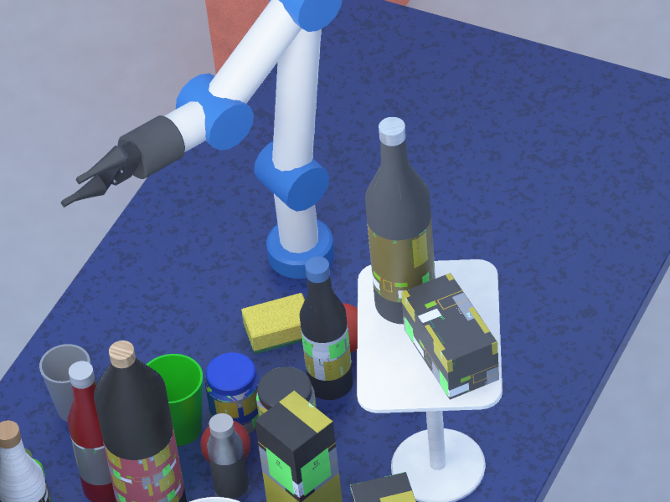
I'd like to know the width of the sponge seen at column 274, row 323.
Best guess: 0.07 m.
